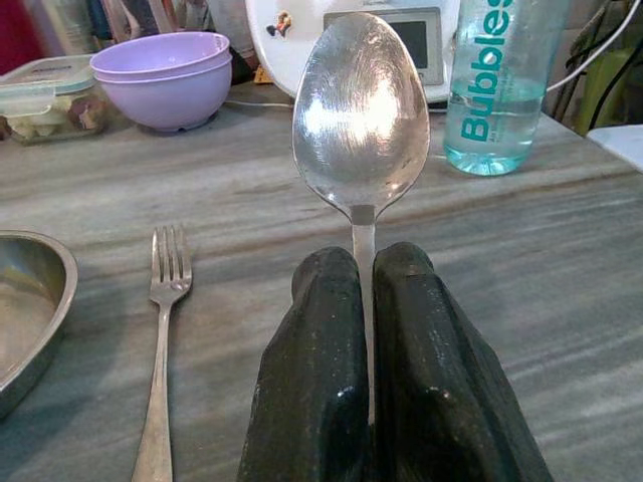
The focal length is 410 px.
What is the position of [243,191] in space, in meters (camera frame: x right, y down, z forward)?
(-0.061, -0.034, 0.320)

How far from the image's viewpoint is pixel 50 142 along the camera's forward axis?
1.404 ft

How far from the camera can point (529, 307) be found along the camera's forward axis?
20.7 cm

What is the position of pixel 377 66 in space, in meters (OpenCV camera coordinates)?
(0.017, -0.052, 0.126)

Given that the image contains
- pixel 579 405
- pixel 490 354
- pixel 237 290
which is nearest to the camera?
pixel 490 354

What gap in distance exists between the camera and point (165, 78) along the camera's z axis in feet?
1.236

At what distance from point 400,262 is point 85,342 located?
184 mm

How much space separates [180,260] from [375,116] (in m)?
0.171

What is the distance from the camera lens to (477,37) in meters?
0.266

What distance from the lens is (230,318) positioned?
8.34 inches

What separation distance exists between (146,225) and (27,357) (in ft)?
0.458

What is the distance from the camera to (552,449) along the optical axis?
0.151 metres

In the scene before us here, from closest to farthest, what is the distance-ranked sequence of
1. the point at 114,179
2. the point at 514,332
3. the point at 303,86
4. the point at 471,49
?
the point at 303,86 → the point at 514,332 → the point at 471,49 → the point at 114,179

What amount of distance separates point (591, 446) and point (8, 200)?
412 mm

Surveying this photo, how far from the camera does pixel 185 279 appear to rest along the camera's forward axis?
0.773 ft

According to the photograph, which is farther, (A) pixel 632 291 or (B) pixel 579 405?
(A) pixel 632 291

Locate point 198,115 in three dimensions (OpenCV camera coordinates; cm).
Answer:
(-12.9, -12.3, 42.5)

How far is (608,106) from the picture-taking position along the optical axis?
602 mm

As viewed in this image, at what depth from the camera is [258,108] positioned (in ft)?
1.540

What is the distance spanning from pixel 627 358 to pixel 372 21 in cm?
17.9

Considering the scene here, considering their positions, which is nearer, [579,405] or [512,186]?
[579,405]

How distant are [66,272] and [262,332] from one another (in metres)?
0.101

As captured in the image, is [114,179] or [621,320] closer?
[621,320]
